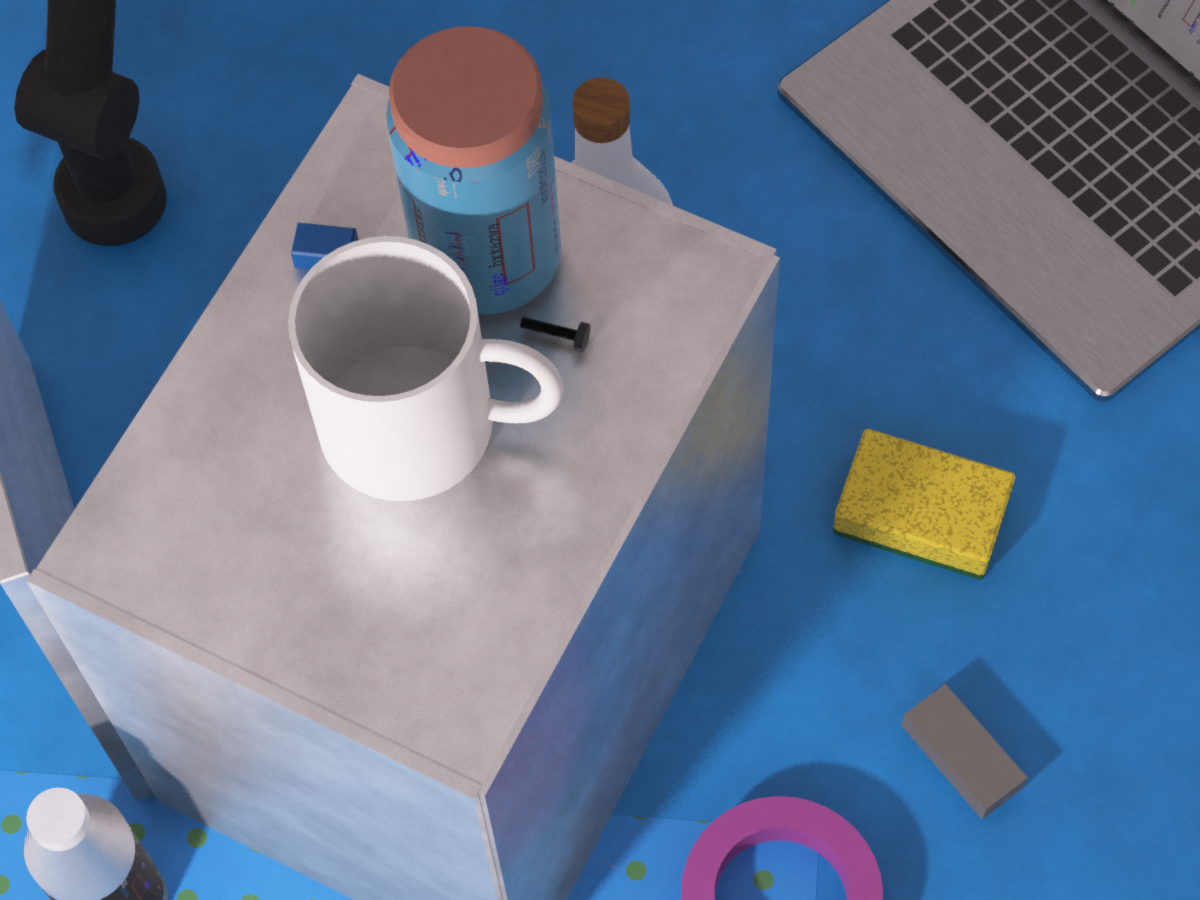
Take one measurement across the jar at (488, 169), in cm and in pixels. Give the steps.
Physical span ≈ 7.1 cm
Opposite edges: (397, 176), (554, 164)
Span in the image = √((554 - 397)² + (176 - 164)²) = 157 px
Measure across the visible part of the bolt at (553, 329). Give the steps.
Physical span ≈ 3.5 cm
Opposite edges: (520, 321), (588, 338)
Span in the image = √((588 - 520)² + (338 - 321)²) = 70 px
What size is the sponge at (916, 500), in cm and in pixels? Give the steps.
Physical span ≈ 9.5 cm
Opposite edges: (847, 479), (999, 527)
Span in the image = √((999 - 847)² + (527 - 479)²) = 159 px
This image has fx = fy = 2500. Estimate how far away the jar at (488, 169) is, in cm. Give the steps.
Distance from the camera = focal length × physical span / span in the image = 2500 × 7.1 / 157 = 113.1 cm
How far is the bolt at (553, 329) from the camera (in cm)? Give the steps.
Distance from the camera = focal length × physical span / span in the image = 2500 × 3.5 / 70 = 125.0 cm
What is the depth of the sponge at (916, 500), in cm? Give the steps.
Distance from the camera = focal length × physical span / span in the image = 2500 × 9.5 / 159 = 149.4 cm
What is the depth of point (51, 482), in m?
1.444
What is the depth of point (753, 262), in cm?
122.8
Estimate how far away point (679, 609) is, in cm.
137.7
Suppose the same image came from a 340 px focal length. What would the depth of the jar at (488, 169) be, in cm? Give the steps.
Distance from the camera = focal length × physical span / span in the image = 340 × 7.1 / 157 = 15.4 cm
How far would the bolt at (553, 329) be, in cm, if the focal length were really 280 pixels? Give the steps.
Distance from the camera = focal length × physical span / span in the image = 280 × 3.5 / 70 = 14.0 cm
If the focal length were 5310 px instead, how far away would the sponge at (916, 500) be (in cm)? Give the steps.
Distance from the camera = focal length × physical span / span in the image = 5310 × 9.5 / 159 = 317.3 cm
